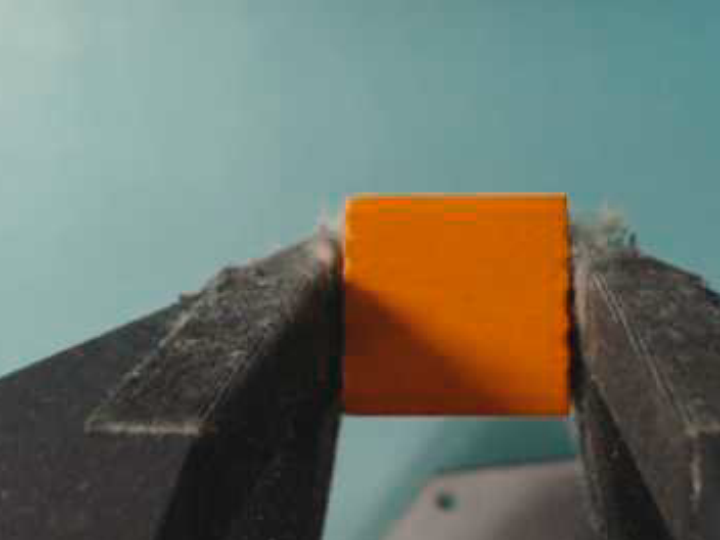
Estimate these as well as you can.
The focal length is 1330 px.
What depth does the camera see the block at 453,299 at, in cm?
14.1cm
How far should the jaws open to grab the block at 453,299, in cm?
2.4cm
